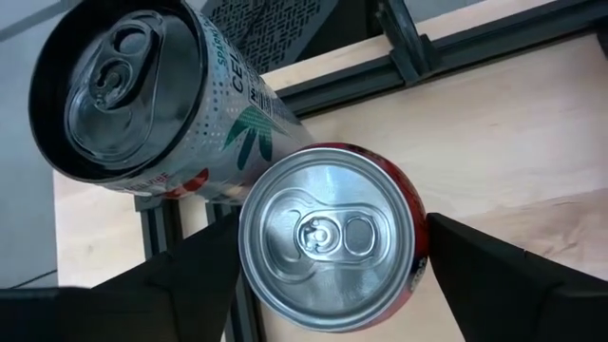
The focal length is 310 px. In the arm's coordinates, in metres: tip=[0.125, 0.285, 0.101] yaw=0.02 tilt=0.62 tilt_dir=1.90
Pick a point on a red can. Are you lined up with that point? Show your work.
Red can: pixel (323, 252)
Where the gripper would land if it went straight down: (335, 227)
Gap right in the image ≈ 0.000 m
Gap up in the image ≈ -0.008 m
Image right, in the arm's axes = (cos(yaw), sin(yaw)) = (cos(0.02), sin(0.02)) = (1.000, 0.020)
Image up, in the arm's axes = (-sin(yaw), cos(yaw)) = (-0.020, 1.000)
Move = gap right × image right + gap up × image up = 0.000 × (1.000, 0.020) + (-0.008) × (-0.020, 1.000) = (0.000, -0.008) m
New position = tip + move = (0.125, 0.285) + (0.000, -0.008) = (0.125, 0.277) m
Length of the move = √(0.000² + (-0.008)²) = 0.008 m
Lined up (within 0.02 m)? 0.008 < 0.02, so yes
